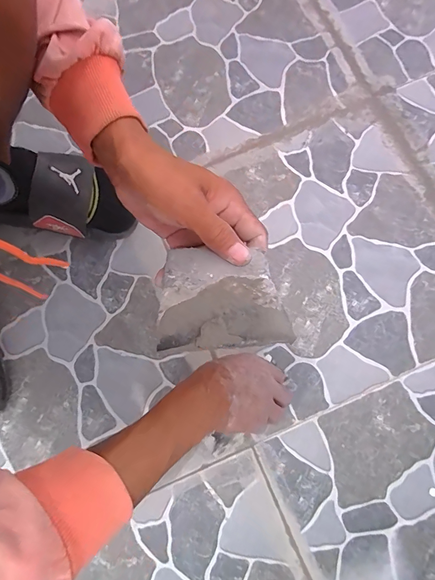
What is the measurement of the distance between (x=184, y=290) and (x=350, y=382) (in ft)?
1.007

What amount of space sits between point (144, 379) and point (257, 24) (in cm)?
59.2

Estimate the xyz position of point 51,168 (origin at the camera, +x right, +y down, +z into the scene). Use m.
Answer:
(-0.218, -0.158, 0.475)

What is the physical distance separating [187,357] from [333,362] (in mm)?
196

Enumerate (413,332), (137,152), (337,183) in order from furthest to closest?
(337,183) → (413,332) → (137,152)

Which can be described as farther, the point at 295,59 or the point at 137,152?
the point at 295,59

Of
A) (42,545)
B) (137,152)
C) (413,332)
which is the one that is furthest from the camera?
(413,332)

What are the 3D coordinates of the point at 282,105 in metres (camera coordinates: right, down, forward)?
(0.102, -0.286, 0.565)

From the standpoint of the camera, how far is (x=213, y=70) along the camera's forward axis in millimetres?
583

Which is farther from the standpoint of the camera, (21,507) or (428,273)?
(428,273)

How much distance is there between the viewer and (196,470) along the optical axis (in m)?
0.448

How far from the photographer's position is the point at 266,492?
0.438m

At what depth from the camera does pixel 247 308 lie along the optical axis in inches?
10.27

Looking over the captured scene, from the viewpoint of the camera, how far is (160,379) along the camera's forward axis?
482mm

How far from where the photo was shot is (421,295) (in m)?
0.489

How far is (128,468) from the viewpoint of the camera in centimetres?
26.9

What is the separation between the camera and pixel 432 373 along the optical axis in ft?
1.522

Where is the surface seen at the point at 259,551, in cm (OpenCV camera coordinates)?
(5.1, 31.9, 42.3)

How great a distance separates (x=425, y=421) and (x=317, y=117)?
1.522 ft

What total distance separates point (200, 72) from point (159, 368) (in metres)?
0.468

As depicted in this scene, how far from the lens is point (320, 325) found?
0.486 m

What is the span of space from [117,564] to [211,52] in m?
0.746

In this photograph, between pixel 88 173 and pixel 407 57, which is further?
pixel 407 57
